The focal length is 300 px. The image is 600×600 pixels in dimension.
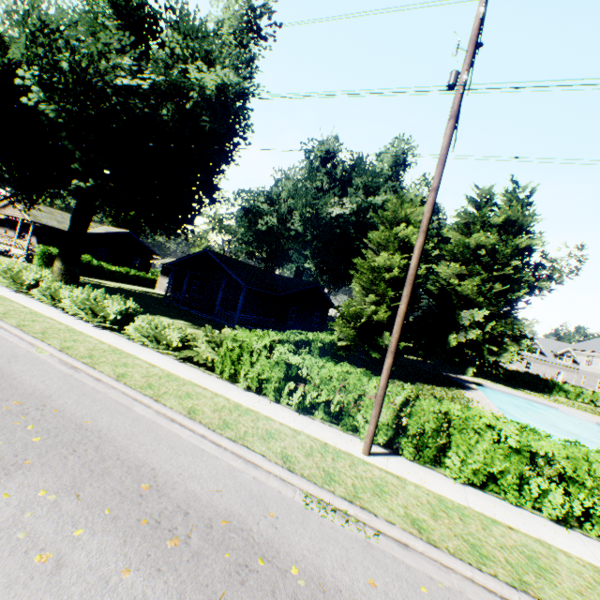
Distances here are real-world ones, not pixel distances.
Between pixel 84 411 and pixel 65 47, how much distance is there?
51.3 feet

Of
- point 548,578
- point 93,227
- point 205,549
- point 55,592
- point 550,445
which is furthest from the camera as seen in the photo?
point 93,227

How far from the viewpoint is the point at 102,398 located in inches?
280

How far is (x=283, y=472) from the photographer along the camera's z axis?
586 centimetres

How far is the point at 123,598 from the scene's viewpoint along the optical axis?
307cm

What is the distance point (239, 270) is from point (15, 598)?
24.3 metres

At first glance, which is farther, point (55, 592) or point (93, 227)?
point (93, 227)

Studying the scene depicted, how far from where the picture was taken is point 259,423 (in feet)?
25.4

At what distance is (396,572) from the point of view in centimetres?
432

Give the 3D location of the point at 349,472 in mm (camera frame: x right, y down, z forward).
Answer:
(1063, 3736, 6480)

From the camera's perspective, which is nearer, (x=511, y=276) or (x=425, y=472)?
(x=425, y=472)

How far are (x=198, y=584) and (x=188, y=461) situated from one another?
93.9 inches

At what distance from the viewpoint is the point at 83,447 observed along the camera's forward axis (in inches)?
205

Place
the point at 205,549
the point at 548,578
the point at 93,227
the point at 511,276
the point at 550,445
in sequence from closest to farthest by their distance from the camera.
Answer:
the point at 205,549
the point at 548,578
the point at 550,445
the point at 511,276
the point at 93,227

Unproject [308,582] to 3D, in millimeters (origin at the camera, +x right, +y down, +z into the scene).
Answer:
(113, 3581, 3801)

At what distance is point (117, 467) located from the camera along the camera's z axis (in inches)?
195

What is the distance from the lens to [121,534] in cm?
377

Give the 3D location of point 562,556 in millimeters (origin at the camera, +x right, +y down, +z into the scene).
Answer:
(4824, 4721, 5523)

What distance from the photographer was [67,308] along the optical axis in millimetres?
14992

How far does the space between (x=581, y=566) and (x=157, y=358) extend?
11917mm

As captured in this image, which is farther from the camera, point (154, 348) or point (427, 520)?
point (154, 348)

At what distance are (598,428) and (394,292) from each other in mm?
23367

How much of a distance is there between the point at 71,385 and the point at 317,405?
6804 millimetres
